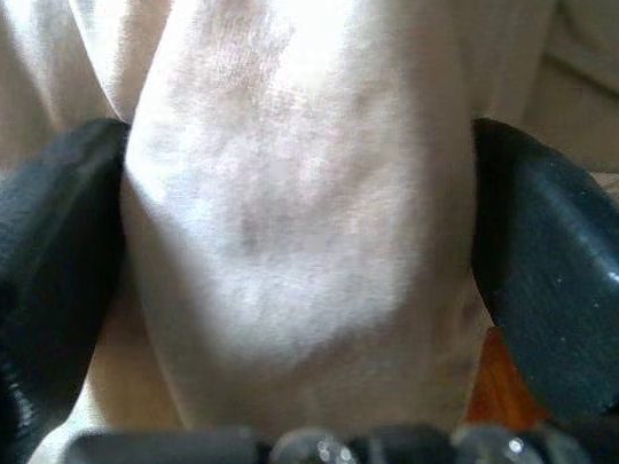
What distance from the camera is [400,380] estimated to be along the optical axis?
8.1 centimetres

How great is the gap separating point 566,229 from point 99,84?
7.8cm

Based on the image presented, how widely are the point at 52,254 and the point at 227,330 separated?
0.027 meters

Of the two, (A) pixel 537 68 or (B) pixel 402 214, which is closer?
(B) pixel 402 214

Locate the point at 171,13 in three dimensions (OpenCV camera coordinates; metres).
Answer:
(-0.021, -0.034, 0.070)

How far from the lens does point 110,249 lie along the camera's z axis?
0.073 metres

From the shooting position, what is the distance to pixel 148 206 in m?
0.072

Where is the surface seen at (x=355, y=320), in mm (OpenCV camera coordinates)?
(7, 13, 70)

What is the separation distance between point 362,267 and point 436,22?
0.036 m

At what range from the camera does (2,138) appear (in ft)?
0.266

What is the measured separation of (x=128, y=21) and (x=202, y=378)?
0.059 m

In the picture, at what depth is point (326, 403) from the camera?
0.076m

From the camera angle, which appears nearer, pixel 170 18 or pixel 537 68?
pixel 170 18

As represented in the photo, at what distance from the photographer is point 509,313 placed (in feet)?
0.241

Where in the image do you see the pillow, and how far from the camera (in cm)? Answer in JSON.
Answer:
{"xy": [289, 171], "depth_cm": 6.7}

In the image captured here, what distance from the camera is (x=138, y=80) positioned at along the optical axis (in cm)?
7.7

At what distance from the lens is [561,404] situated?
6.7 centimetres
